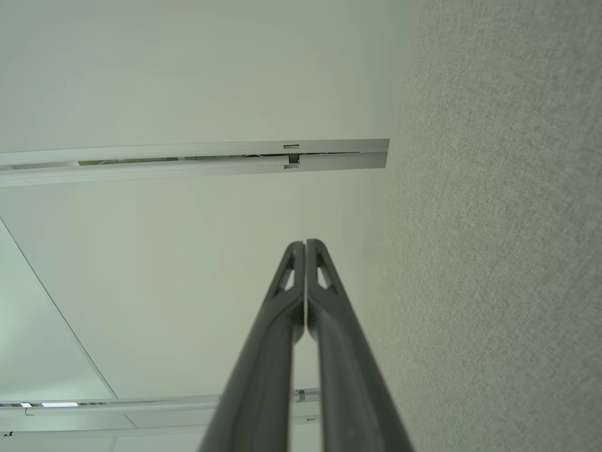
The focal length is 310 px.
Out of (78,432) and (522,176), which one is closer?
(522,176)

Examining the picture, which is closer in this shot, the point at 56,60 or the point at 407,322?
the point at 407,322

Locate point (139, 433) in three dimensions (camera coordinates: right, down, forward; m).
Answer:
(-0.703, 0.905, 1.312)

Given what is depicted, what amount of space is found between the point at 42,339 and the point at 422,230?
1315mm

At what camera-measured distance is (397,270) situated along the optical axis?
360 mm

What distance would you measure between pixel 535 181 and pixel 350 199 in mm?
642

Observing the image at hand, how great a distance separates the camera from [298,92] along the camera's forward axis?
0.644 metres

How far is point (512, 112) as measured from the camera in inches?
6.89

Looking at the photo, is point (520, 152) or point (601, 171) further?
point (520, 152)

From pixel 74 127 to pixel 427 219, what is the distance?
0.760 meters

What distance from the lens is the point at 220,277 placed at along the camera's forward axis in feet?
3.030

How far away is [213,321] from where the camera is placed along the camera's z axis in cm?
102.8

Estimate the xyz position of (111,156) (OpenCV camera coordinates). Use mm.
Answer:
(-444, -163, 713)

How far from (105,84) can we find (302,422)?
126.6cm

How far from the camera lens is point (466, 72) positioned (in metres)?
0.216

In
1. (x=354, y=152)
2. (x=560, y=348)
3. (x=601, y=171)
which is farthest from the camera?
(x=354, y=152)

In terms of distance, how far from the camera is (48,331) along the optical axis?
3.317 ft

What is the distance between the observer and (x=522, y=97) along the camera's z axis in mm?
167

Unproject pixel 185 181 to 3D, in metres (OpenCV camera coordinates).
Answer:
(-0.282, -0.108, 0.754)

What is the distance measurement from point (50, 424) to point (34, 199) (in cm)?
118.0

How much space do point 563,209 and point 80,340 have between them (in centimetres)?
134.1

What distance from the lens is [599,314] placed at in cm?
13.1

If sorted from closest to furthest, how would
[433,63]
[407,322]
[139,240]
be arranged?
[433,63], [407,322], [139,240]
